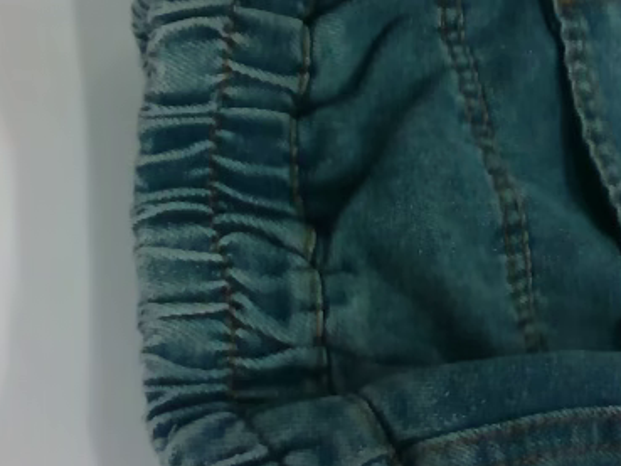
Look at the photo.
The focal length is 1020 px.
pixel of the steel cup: not in view
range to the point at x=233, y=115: 9 inches
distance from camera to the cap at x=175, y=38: cap not visible
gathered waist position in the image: x=228, y=248
